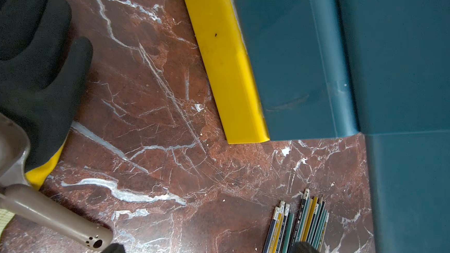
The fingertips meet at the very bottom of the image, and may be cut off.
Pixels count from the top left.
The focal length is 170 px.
In the gripper's frame, the black glove sits relative to its pointing line, up or down, at 3.6 inches up.
The lateral move that lines the hand up with the black glove is 5.9 inches to the left.
